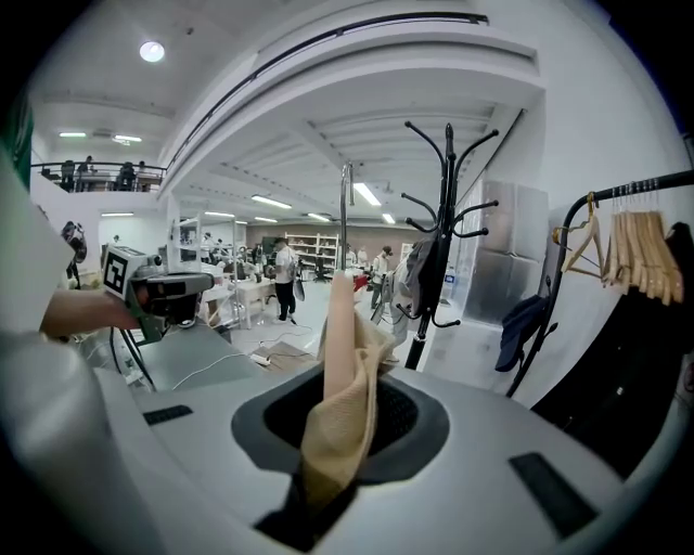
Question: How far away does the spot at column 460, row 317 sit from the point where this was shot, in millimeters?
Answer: Along the camera's viewing axis, the spot at column 460, row 317 is 700 mm out.

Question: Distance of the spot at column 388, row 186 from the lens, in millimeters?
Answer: Along the camera's viewing axis, the spot at column 388, row 186 is 2376 mm out.

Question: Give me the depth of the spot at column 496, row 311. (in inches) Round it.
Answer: The spot at column 496, row 311 appears at a camera distance of 24 in.

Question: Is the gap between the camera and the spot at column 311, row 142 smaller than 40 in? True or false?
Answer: False.

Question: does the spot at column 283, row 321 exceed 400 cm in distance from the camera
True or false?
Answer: False.

